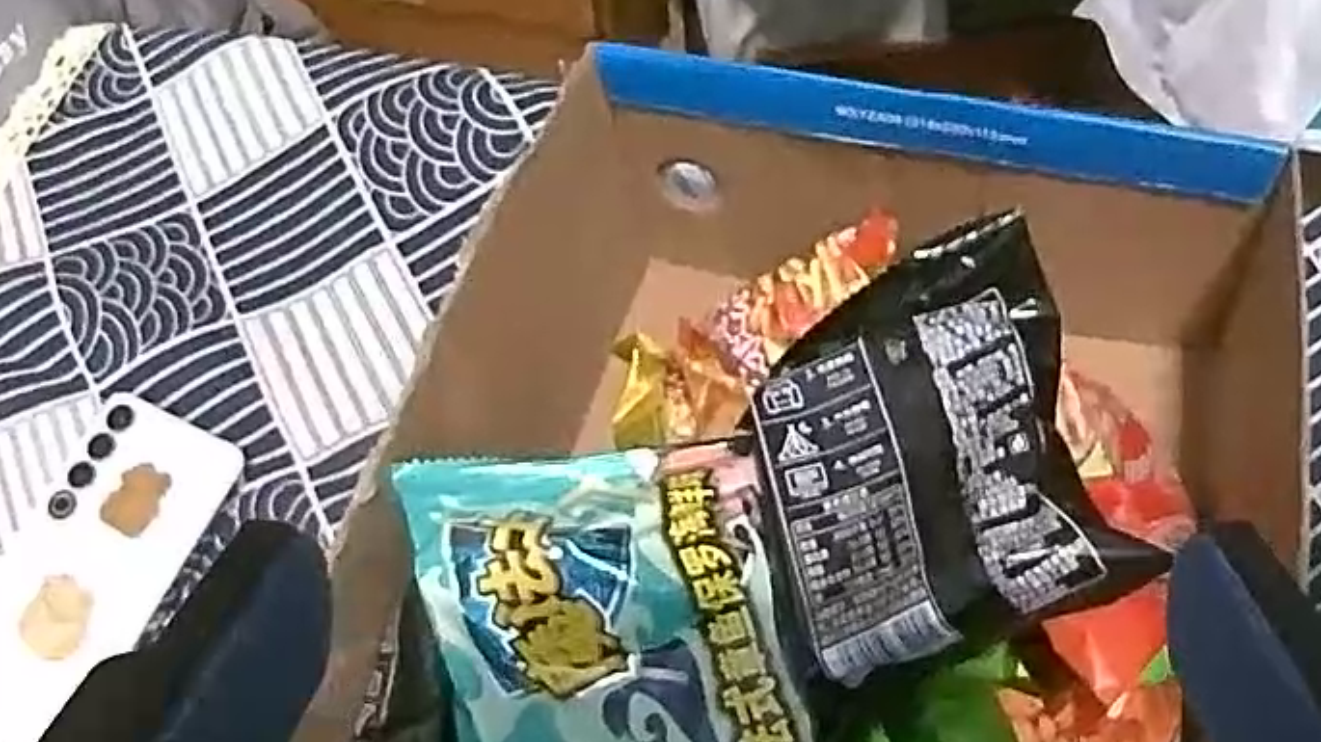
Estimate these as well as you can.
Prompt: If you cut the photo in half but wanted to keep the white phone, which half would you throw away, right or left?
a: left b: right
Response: b

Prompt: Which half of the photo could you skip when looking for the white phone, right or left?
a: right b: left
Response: a

